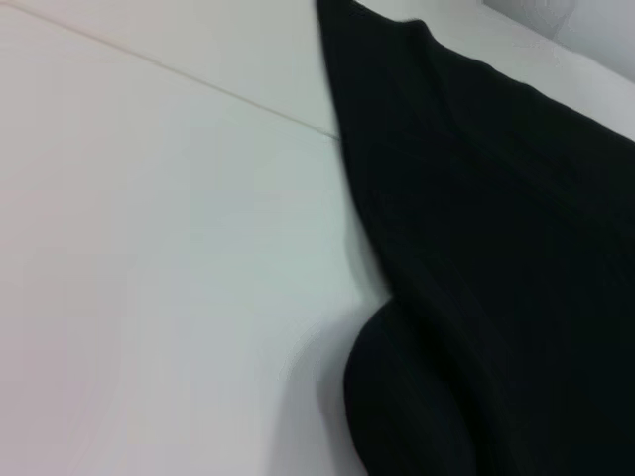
1. The surface at (93, 147) — depth?
11.4 in
2. The surface at (342, 324) closer than the surface at (460, 175)? (Y/N)
Y
3. What is the depth value of the surface at (182, 189)?
11.7 in
4. What's the depth of the surface at (368, 414) in this frame?
9.8 in
